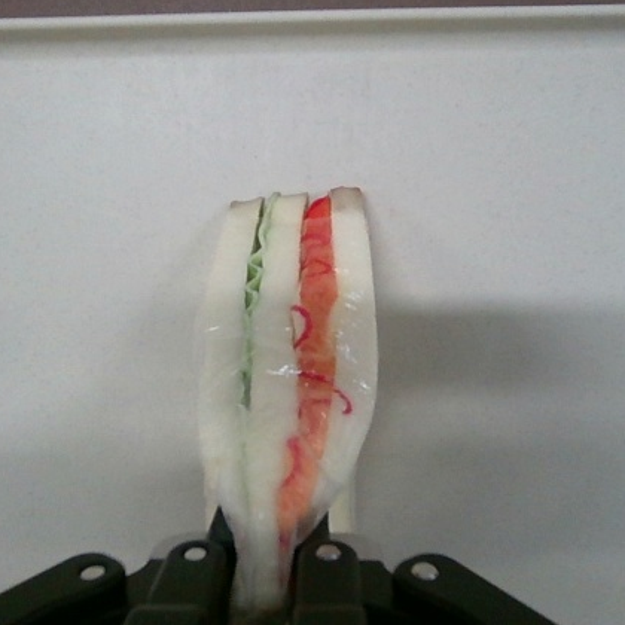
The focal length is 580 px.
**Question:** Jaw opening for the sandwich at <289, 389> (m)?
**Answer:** 0.044

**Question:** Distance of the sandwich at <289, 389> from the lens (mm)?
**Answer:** 145

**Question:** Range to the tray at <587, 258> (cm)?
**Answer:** 21.2

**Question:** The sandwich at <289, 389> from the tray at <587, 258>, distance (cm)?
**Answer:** 13.2

